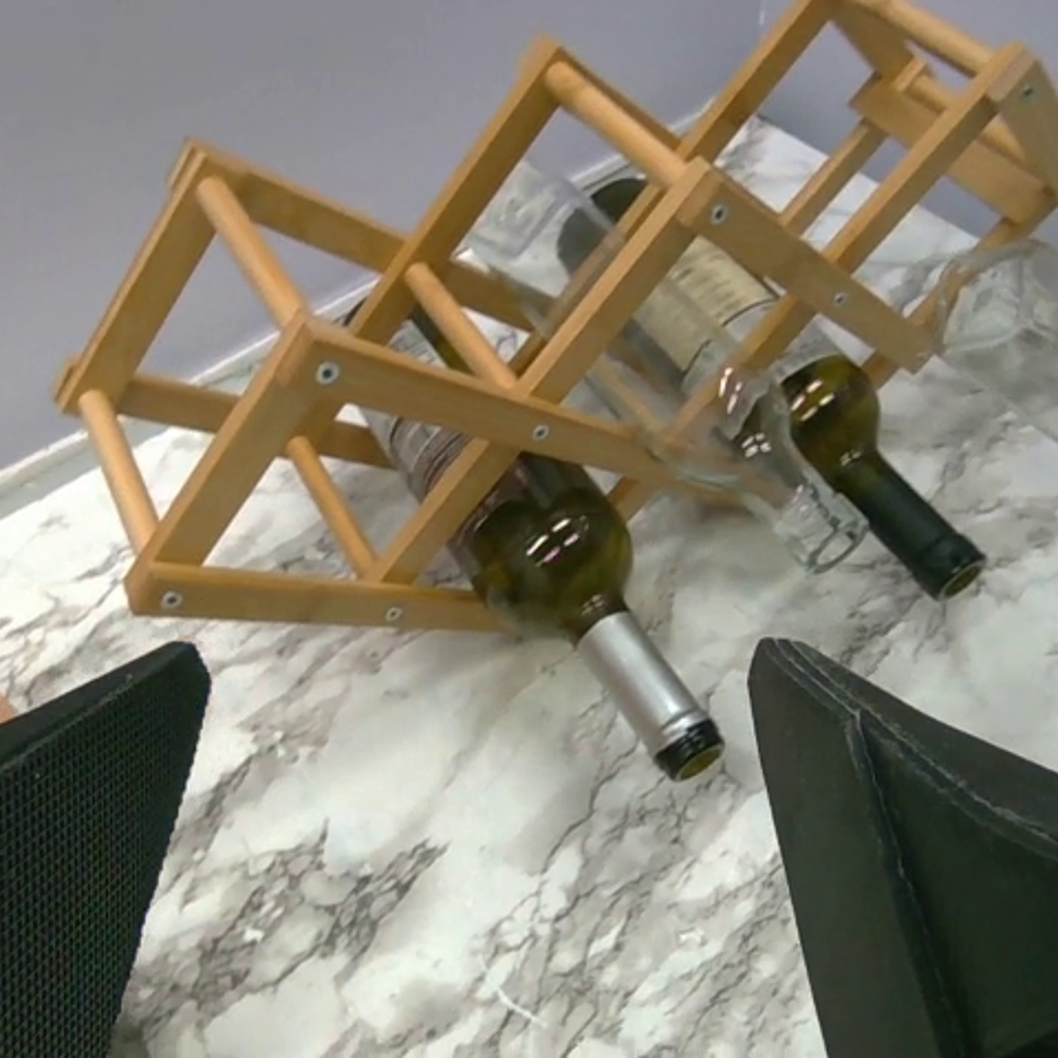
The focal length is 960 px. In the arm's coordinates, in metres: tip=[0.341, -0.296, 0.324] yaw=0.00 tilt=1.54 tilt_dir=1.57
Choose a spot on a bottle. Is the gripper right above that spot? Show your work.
Bottle: pixel (827, 395)
Spot straight below the gripper: (525, 1052)
Error right in the picture ≈ 0.151 m
Error up in the picture ≈ 0.258 m
Picture right, in the arm's axes = (cos(yaw), sin(yaw)) = (cos(0.00), sin(0.00)) = (1.000, 0.000)
Picture up, in the arm's axes = (-sin(yaw), cos(yaw)) = (0.000, 1.000)
Move = error right × picture right + error up × picture up = 0.151 × (1.000, 0.000) + 0.258 × (0.000, 1.000) = (0.151, 0.258) m
Target = tip + move = (0.341, -0.296) + (0.151, 0.258) = (0.492, -0.038) m
Distance to move = √(0.151² + 0.258²) = 0.299 m
Lined up (within 0.02 m)? 0.299 ≥ 0.02, so no
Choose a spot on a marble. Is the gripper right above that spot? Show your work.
Marble: pixel (452, 887)
Spot straight below the gripper: (525, 1052)
Error right in the picture ≈ -0.031 m
Error up in the picture ≈ 0.068 m
Picture right, in the arm's axes = (cos(yaw), sin(yaw)) = (cos(0.00), sin(0.00)) = (1.000, 0.000)
Picture up, in the arm's axes = (-sin(yaw), cos(yaw)) = (0.000, 1.000)
Move = error right × picture right + error up × picture up = -0.031 × (1.000, 0.000) + 0.068 × (0.000, 1.000) = (-0.031, 0.068) m
Target = tip + move = (0.341, -0.296) + (-0.031, 0.068) = (0.310, -0.228) m
Distance to move = √((-0.031)² + 0.068²) = 0.075 m
Lined up (within 0.02 m)? 0.075 ≥ 0.02, so no
